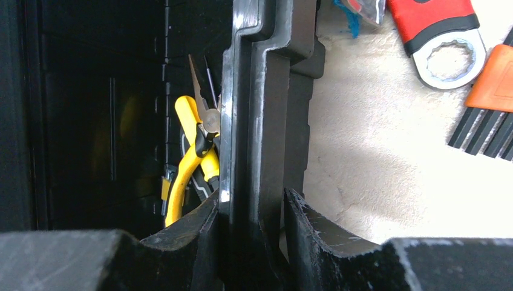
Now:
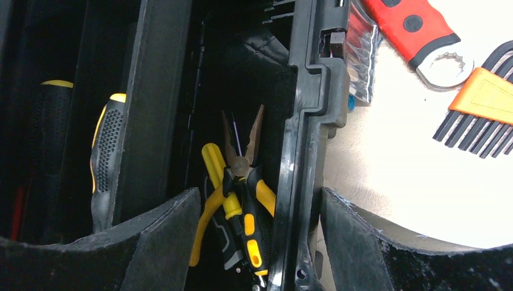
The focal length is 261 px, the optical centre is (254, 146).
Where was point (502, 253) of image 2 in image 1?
on the gripper
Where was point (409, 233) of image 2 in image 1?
on the gripper
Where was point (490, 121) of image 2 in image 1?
out of view
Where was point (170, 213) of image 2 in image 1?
on the gripper
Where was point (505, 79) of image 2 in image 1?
out of view
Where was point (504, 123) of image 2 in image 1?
out of view
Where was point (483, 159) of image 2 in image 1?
out of view
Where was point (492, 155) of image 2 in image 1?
out of view
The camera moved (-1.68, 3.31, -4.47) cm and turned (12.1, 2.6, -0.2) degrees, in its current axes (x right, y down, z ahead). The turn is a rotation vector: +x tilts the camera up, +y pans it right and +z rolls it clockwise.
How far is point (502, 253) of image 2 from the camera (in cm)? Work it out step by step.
Same point in image 1: it moves with the camera, so can't triangulate
Depth ≈ 3.8 cm
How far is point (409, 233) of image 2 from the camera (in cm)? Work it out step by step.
Same point in image 1: it moves with the camera, so can't triangulate
Depth ≈ 7.9 cm
